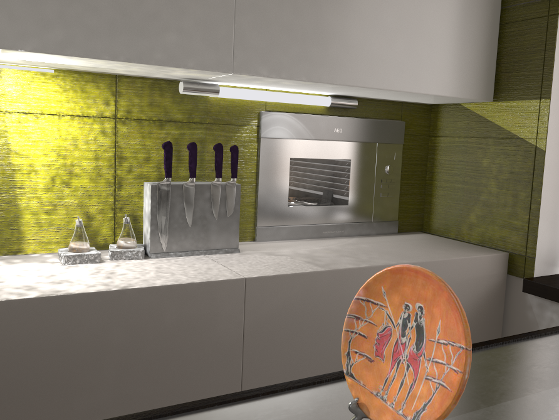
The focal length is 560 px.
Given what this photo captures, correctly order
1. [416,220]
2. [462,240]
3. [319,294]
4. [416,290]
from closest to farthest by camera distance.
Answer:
[416,290] → [319,294] → [462,240] → [416,220]

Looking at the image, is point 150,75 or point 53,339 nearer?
point 53,339

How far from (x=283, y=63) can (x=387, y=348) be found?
3.71 feet

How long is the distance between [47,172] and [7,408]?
688 millimetres

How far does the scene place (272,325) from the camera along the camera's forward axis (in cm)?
156

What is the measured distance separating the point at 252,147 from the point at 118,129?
47cm

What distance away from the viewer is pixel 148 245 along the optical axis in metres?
1.69

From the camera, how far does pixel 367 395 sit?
646 mm

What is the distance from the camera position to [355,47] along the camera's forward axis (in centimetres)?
172

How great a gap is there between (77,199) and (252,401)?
1.19 m

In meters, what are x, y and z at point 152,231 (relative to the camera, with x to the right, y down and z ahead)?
(-0.38, 0.06, 1.68)

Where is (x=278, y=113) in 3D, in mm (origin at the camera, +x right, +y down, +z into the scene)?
(-3, -345, 1980)

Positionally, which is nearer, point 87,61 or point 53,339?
point 53,339

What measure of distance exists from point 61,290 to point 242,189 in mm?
810

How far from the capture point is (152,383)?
1.40m

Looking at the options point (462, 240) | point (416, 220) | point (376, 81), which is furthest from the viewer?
point (416, 220)

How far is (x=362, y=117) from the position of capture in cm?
218

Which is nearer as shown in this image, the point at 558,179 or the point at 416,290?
the point at 416,290

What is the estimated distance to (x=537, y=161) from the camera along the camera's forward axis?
1.92 m

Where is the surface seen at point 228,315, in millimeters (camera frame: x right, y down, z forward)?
(-136, 280, 1484)

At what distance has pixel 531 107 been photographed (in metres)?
1.93

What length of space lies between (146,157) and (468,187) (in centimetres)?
124

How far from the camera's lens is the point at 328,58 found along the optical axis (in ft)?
5.51
